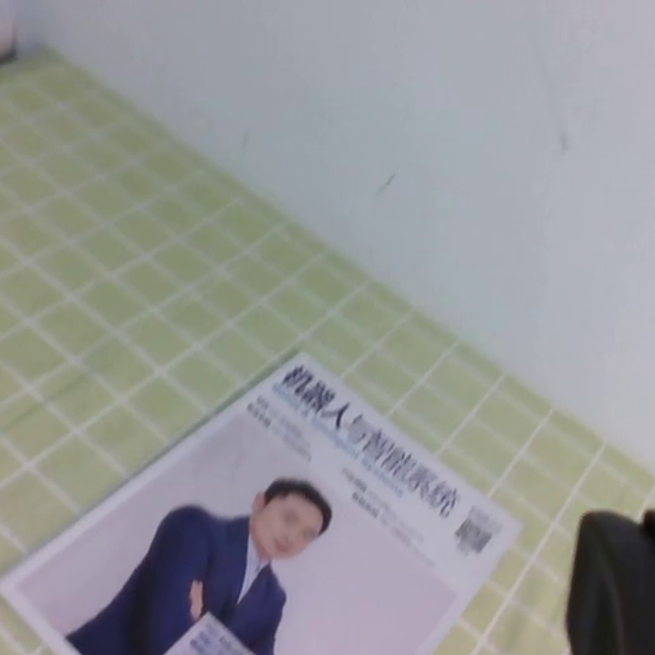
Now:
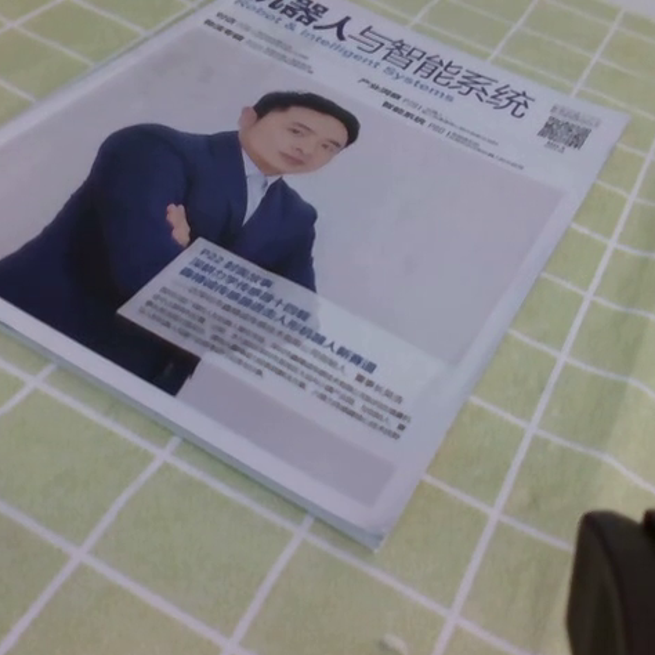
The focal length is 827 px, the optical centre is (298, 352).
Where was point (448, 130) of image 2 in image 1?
[392, 524]
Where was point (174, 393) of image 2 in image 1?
out of view
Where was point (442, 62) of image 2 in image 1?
[404, 455]
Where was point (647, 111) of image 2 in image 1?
[543, 514]
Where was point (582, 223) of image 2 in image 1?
[466, 619]
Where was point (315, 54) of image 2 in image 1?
[316, 442]
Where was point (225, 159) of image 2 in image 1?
[237, 542]
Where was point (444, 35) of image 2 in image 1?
[413, 426]
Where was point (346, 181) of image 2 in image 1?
[312, 568]
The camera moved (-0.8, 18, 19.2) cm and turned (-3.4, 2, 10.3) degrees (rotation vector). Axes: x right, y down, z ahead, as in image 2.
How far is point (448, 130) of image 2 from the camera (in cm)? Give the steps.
Same point in image 1: (392, 524)
Lens distortion: small
With the camera's turn undone = (392, 524) rotated by (3.4, -2, -10.3) degrees = (387, 456)
Shift in y = 456 − 130 = 326 px
Pixels from centre = 456 − 352 = 104 px
Depth = (focal length × move down − pixels from centre × move ahead) ÷ shift = (827 × 18 − 104 × 19.2) ÷ 326 = (14886 − 1996.8) ÷ 326 = 12889.2 ÷ 326 = 39.5 cm
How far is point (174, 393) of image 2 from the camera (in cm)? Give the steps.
Same point in image 1: out of view, so can't triangulate
Depth by eye ≈ 26.8 cm
